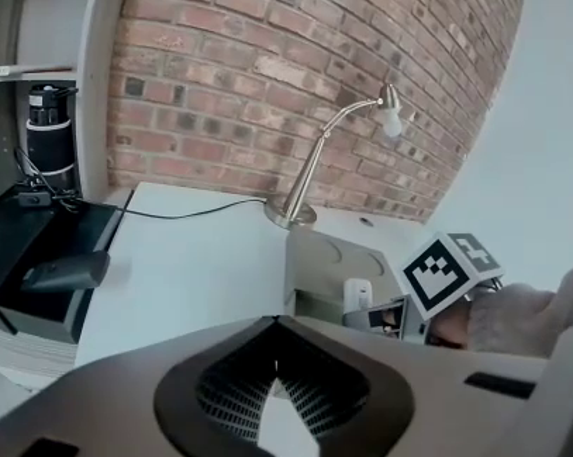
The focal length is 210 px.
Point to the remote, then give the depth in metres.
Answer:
(358, 295), 0.316 metres

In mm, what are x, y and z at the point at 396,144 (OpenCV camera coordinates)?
(382, -287, 663)

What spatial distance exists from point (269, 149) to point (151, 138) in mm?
295

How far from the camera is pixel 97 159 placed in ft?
1.11

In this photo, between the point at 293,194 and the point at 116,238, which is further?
the point at 293,194

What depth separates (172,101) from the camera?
0.39 meters

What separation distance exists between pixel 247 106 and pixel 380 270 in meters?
0.48

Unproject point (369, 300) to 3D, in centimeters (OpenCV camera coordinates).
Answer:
(13.0, 11.2, 31.6)

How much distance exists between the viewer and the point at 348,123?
1.838ft

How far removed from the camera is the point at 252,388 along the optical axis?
8.7 centimetres

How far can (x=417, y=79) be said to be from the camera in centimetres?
52.8

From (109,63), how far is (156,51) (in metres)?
0.10

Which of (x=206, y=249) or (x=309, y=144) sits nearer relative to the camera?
(x=206, y=249)

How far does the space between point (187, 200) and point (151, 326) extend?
1.055 ft

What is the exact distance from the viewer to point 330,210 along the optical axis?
722mm

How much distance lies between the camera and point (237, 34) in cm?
33.9

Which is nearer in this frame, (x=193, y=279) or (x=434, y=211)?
(x=193, y=279)

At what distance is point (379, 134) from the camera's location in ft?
2.02
